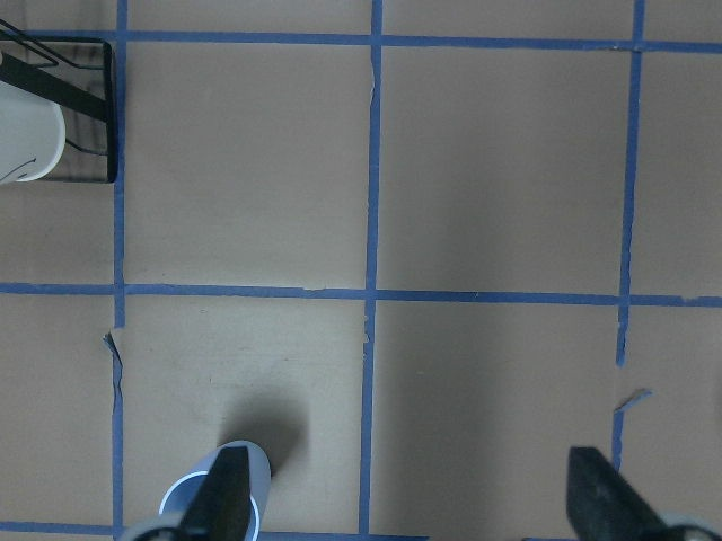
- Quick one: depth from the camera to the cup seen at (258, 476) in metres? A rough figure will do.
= 0.45
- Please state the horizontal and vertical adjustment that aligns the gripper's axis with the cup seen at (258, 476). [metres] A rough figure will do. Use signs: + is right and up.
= -0.11, -0.15
